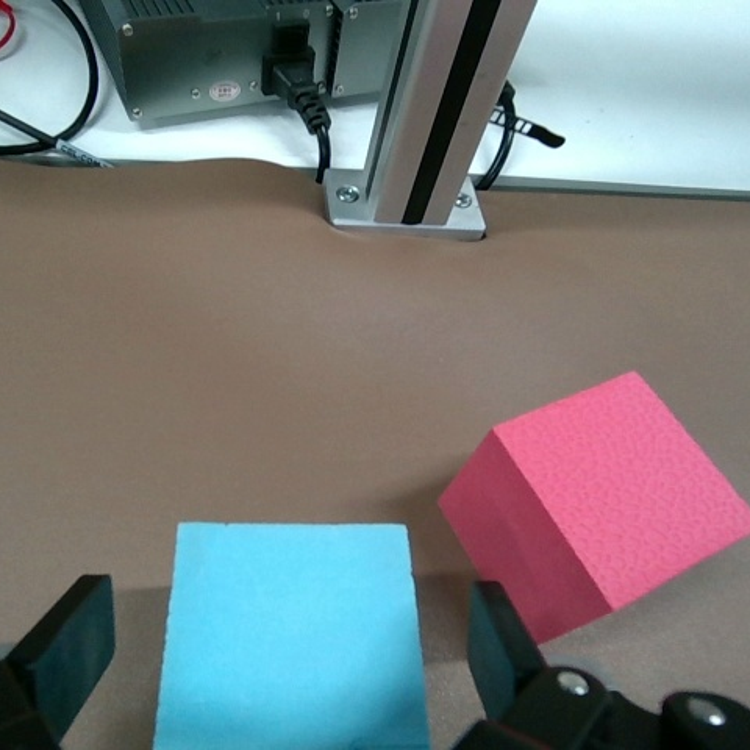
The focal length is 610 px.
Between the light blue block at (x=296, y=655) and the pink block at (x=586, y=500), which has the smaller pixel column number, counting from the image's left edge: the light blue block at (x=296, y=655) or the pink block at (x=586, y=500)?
the light blue block

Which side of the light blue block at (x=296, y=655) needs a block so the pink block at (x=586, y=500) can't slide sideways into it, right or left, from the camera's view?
right

